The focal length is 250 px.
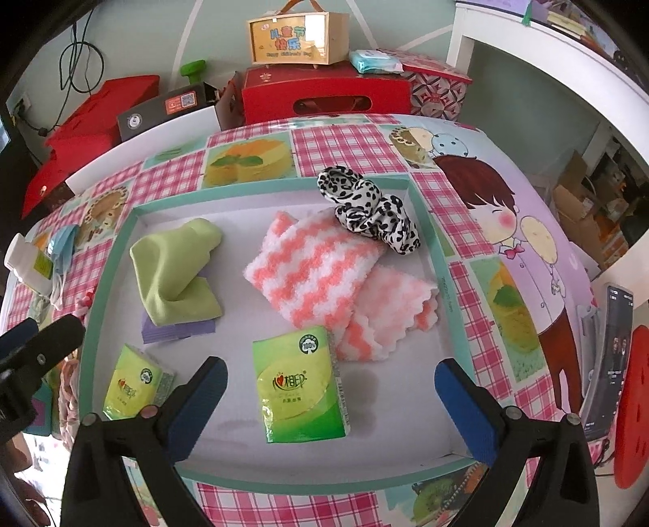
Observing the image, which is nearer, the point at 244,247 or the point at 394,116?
the point at 244,247

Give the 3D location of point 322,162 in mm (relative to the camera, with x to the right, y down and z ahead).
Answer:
(-8, -142, 262)

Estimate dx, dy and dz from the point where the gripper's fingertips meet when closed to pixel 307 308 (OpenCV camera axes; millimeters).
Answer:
(-14, -23, 20)

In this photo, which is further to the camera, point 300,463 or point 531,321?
point 531,321

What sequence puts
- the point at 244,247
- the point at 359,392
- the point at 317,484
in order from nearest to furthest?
the point at 317,484
the point at 359,392
the point at 244,247

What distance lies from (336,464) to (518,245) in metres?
0.259

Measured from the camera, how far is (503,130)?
2.151 feet

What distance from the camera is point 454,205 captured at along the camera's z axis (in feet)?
0.768

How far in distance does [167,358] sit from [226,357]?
0.053 m

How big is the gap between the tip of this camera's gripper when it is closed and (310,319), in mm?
29

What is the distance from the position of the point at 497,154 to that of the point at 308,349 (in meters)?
0.402

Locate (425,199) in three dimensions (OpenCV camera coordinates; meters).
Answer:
(0.101, -0.090, 0.237)

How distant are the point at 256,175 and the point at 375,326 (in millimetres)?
209

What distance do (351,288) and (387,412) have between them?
85 mm

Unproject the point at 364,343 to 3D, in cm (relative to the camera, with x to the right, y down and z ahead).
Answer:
(2.2, 3.6, 15.1)

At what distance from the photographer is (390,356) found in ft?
0.530

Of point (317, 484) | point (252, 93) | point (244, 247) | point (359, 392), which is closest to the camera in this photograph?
point (317, 484)

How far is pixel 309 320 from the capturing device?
5.90 inches

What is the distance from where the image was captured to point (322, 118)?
0.316 m

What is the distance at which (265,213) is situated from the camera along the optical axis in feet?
0.726

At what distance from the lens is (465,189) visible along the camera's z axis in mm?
244

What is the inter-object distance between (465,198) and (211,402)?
0.961 ft

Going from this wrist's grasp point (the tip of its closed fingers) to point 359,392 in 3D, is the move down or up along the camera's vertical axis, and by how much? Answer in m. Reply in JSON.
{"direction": "down", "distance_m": 0.032}

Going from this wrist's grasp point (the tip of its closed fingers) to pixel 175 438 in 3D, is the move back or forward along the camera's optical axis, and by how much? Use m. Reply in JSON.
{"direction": "back", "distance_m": 0.073}

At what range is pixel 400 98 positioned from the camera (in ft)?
1.261

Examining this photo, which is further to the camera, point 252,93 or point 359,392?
point 252,93

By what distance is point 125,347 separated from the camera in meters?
0.137
